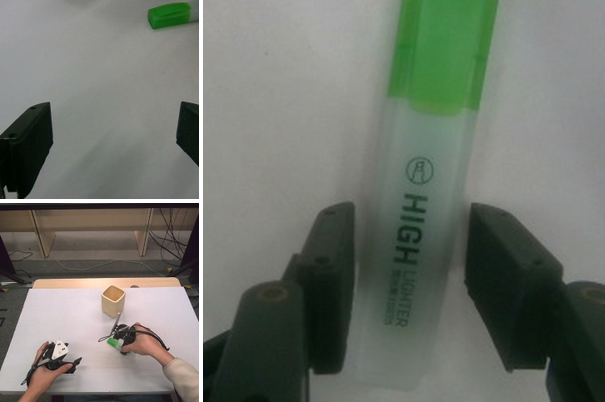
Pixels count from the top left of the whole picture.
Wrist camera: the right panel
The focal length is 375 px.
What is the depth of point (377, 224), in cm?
9.3
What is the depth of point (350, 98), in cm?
11.5
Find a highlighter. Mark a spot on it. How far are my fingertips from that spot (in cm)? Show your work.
Where the fingertips would meet: at (406, 227), depth ≈ 11.2 cm
Highlighter: at (425, 188), depth ≈ 9.1 cm
Ahead = object depth − fingertip depth = 9.1 − 11.2 = -2.1 cm
Right of the fingertips ≈ 0.3 cm
Down from the fingertips ≈ -1.1 cm
Total distance = √(ahead² + right² + down²) = √((-2.1)² + 0.3² + (-1.1)²) = 2.4 cm
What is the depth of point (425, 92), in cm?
8.6
